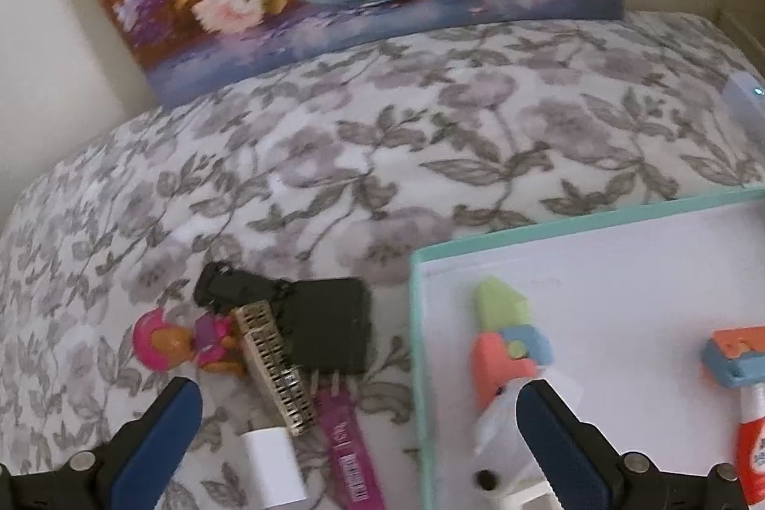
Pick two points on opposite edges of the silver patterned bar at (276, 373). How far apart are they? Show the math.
True size ≈ 7.8 cm
Endpoints: (243, 306), (304, 431)
Size in the image = √((304 − 243)² + (431 − 306)²) = 139 px
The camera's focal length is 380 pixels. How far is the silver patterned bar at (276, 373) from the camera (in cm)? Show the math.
Distance = focal length × true size ÷ size in the image = 380 × 7.8 ÷ 139 = 21.3 cm
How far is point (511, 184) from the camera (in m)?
0.235
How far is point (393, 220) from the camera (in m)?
0.250
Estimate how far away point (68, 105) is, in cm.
46.4
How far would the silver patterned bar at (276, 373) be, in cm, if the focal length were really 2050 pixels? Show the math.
Distance = focal length × true size ÷ size in the image = 2050 × 7.8 ÷ 139 = 115.0 cm
